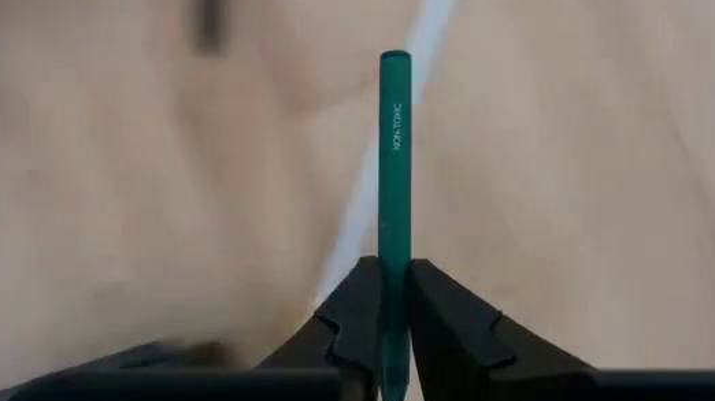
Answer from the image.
Give me the direct distance from the spot at pixel [333, 335] to the green crayon located at [393, 169]. Tell me briefly. -> Best guess: 4.6cm.
camera to the spot at pixel [160, 75] distance pls
Tell me briefly. -> About 19.7cm.
Estimate the camera's range to the green crayon located at [393, 169]. Tell me briefly. -> Roughly 10.1cm.
How far off is the spot at pixel [160, 75] from the spot at pixel [685, 7]? Tell me briefly. -> I'd say 21.0cm.
How far into the scene is the spot at pixel [332, 331], counting from the camera? Tell me briefly. -> The depth is 6.8cm.
Tell me if the spot at pixel [685, 7] is nearer to the camera than 29cm. -> yes
